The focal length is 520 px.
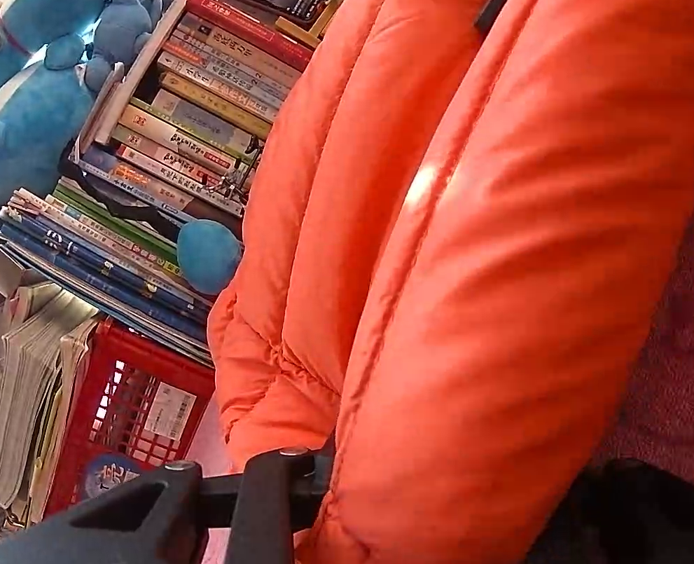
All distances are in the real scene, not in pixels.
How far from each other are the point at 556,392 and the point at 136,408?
534mm

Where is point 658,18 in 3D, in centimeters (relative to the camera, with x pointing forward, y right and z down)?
(6.3, 4.7, -4.2)

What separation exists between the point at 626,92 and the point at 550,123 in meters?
0.013

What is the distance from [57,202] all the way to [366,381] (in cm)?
52.3

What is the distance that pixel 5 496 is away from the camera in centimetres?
45.3

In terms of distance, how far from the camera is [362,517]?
0.078m

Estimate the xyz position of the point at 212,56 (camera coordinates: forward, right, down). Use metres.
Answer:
(0.544, -0.158, -0.255)

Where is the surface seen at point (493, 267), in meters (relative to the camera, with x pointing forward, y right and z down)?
(0.070, 0.020, -0.002)

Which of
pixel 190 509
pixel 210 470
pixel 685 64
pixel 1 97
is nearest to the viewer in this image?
pixel 685 64

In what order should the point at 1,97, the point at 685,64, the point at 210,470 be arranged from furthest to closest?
the point at 1,97 → the point at 210,470 → the point at 685,64

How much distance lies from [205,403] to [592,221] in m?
0.524

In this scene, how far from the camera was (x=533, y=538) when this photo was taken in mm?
66

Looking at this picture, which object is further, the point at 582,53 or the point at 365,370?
the point at 365,370

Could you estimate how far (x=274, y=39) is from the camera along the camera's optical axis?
52.7 cm

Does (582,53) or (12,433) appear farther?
(12,433)

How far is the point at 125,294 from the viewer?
518 millimetres

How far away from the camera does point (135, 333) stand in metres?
0.516

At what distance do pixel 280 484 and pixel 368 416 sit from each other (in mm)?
24

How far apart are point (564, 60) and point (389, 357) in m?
0.054

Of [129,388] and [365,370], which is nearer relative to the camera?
[365,370]

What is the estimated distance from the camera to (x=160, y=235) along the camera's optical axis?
0.528 metres

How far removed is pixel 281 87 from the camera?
1.870 feet

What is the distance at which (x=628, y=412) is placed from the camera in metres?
0.110
